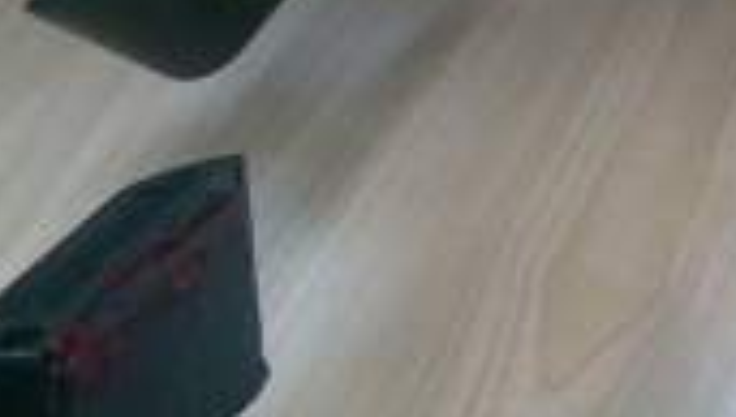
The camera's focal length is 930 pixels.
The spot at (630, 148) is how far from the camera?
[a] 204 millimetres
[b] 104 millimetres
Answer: [a]
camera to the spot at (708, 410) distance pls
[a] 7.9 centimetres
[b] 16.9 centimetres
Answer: [b]
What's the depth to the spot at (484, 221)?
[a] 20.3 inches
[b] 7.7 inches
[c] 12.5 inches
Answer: [b]
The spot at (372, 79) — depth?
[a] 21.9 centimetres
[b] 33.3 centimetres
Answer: [a]
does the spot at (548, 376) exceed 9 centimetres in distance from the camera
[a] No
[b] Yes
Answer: [b]
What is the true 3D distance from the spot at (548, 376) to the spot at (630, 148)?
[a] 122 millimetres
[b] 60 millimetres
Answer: [b]
